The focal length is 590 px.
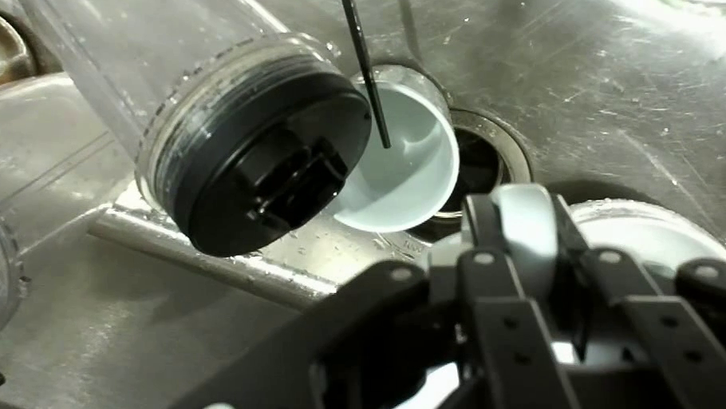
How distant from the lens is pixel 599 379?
0.092 metres

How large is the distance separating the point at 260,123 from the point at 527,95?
0.200 metres

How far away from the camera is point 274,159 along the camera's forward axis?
221 mm

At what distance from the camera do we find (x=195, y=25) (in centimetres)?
24.2

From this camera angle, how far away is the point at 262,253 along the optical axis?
42.7cm

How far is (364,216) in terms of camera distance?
0.341 m

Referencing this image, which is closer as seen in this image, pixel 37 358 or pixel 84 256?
pixel 37 358

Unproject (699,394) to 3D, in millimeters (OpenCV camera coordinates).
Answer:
(45, 26, 77)

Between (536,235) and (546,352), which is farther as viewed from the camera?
(536,235)

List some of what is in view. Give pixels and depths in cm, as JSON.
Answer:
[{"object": "drain", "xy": [484, 160], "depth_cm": 38.2}, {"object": "thin dark stick", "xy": [349, 5], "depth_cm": 27.6}, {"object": "white cup", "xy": [409, 169], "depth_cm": 35.0}]

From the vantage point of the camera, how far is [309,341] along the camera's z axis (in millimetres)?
102

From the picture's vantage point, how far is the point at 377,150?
347 mm

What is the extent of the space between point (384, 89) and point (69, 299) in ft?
0.792

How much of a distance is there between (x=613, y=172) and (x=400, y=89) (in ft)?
0.537

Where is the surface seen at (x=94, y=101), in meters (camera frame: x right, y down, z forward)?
(-0.116, -0.045, 0.265)

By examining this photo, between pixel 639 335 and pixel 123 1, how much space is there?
0.241 m

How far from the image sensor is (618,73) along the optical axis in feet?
1.108

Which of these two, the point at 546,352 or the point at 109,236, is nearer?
the point at 546,352
